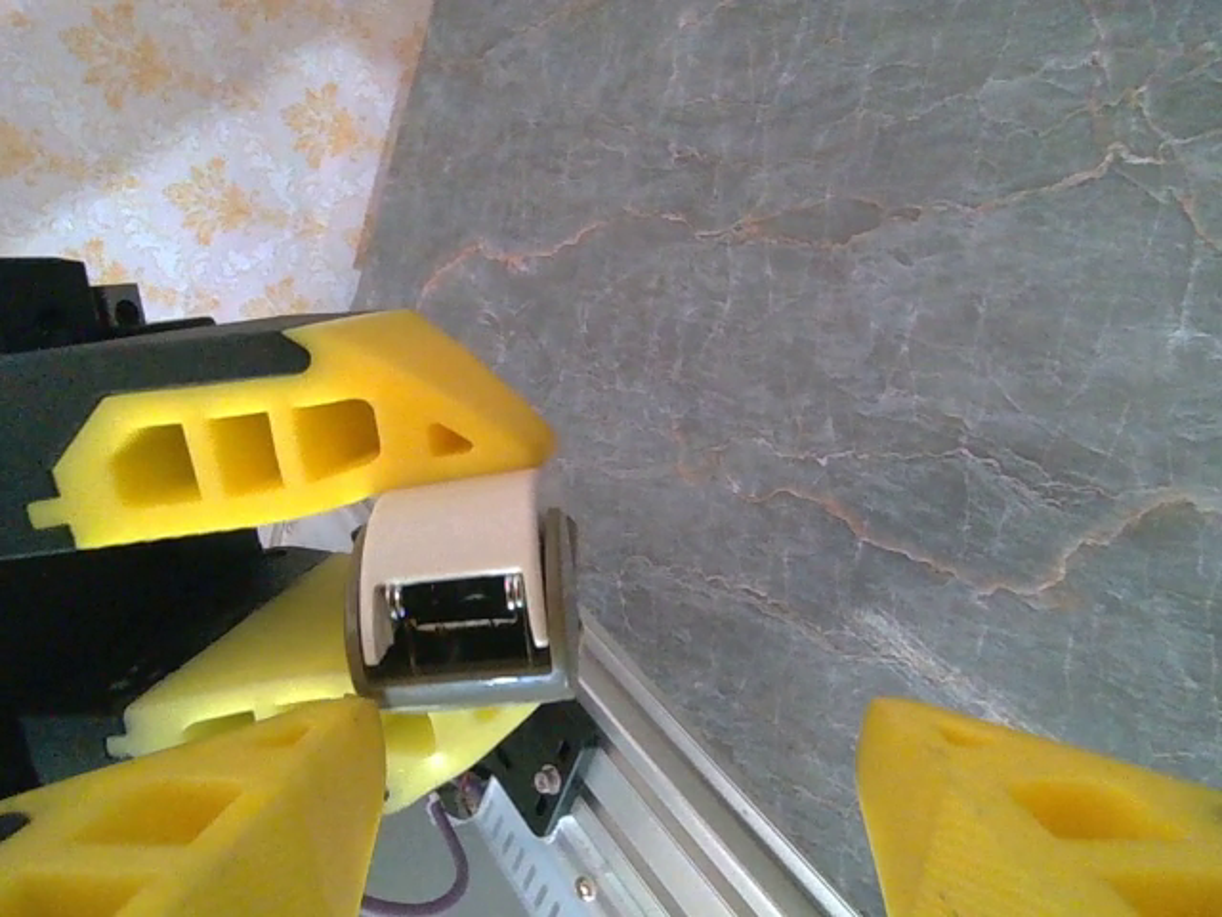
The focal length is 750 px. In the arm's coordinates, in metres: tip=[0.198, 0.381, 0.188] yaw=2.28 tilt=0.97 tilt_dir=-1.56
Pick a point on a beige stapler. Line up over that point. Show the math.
Beige stapler: at (459, 612)
Spot straight below the gripper: (1075, 620)
Gap right in the picture: about -0.014 m
Gap up in the picture: about 0.015 m
Picture right, in the arm's axes = (cos(yaw), sin(yaw)) = (cos(2.28), sin(2.28)) = (-0.651, 0.759)
Picture up, in the arm's axes = (-sin(yaw), cos(yaw)) = (-0.759, -0.651)
Move = gap right * picture right + gap up * picture up = -0.014 * (-0.651, 0.759) + 0.015 * (-0.759, -0.651) = (-0.002, -0.020) m
Goal = tip + move = (0.198, 0.381) + (-0.002, -0.020) = (0.196, 0.361) m
Length of the move = sqrt((-0.002)^2 + (-0.020)^2) = 0.02010 m
Lined up already (within 0.02 m)? 0.02010 >= 0.02, so no
